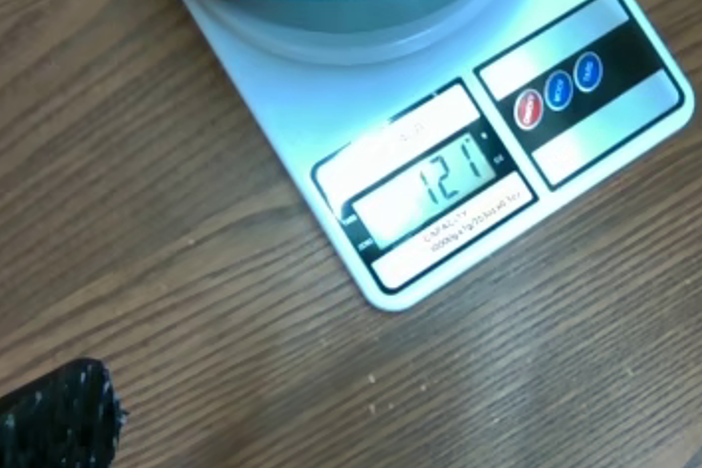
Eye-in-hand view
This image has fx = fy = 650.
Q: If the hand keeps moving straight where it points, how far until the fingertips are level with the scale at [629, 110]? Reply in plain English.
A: 0.165 meters or so.
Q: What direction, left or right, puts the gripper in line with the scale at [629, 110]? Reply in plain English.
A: right
